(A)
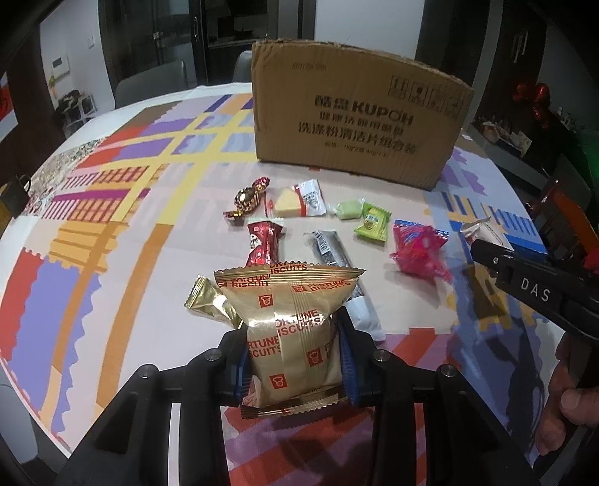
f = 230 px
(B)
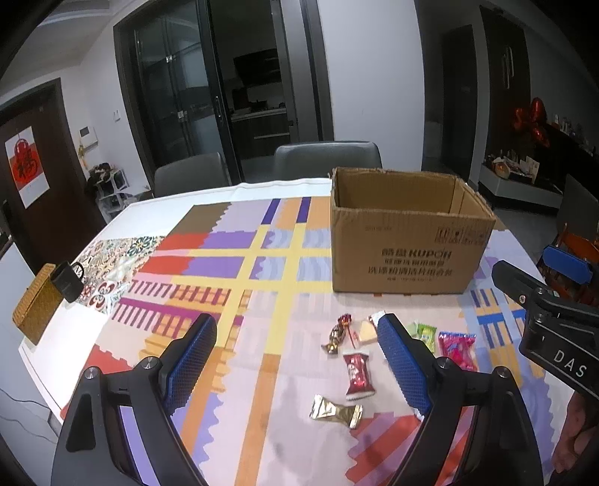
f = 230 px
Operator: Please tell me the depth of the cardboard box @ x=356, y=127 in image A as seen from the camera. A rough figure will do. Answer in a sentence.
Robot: The cardboard box @ x=356, y=127 in image A sits about 21 cm away.
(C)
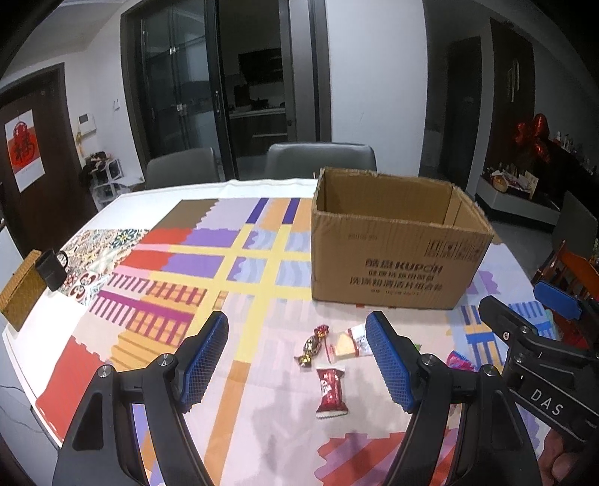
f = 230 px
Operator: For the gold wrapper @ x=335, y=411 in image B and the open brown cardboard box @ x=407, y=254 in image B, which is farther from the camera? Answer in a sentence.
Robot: The open brown cardboard box is the farther one.
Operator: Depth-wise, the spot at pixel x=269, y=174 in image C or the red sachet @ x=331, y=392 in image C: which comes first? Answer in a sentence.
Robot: The red sachet @ x=331, y=392 in image C is nearer the lens.
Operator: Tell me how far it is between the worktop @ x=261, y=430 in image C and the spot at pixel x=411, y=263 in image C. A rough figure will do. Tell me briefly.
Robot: About 26 cm.
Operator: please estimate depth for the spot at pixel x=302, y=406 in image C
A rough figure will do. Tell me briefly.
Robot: Roughly 22 cm from the viewpoint.
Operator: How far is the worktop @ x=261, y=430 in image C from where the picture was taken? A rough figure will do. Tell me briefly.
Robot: Estimated at 20 cm.
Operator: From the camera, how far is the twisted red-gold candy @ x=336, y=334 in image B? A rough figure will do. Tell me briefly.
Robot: Somewhere near 29 cm.
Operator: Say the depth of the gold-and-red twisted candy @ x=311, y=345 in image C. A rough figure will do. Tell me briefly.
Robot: About 26 cm from the camera.
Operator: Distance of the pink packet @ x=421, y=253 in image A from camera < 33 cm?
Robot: Yes.
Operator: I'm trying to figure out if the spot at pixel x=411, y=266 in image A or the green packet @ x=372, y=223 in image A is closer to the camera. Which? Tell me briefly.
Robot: The spot at pixel x=411, y=266 in image A, it seems.
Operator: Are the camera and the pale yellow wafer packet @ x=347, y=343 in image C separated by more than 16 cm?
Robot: Yes.
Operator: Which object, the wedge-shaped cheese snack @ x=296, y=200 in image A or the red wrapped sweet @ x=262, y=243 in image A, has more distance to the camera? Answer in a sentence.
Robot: I'd go with the wedge-shaped cheese snack.
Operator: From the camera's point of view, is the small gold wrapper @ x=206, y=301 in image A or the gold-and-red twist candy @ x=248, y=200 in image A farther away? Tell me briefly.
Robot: The gold-and-red twist candy.
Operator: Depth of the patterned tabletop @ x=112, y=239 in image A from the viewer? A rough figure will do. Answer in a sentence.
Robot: It's about 20 cm away.
